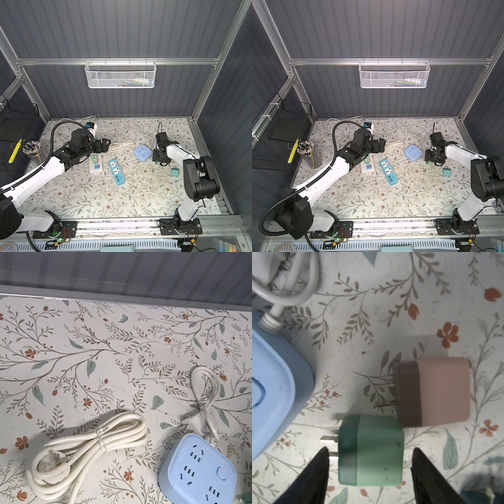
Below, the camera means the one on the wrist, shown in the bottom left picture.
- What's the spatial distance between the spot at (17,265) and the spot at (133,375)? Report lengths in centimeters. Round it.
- Approx. 25 cm
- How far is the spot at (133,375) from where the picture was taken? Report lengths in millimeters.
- Approx. 447 mm
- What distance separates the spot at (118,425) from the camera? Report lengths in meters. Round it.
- Approx. 0.37 m
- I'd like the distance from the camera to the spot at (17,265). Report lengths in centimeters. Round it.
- Approx. 46 cm
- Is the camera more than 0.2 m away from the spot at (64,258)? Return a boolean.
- True
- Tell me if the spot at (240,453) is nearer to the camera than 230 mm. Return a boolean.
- False
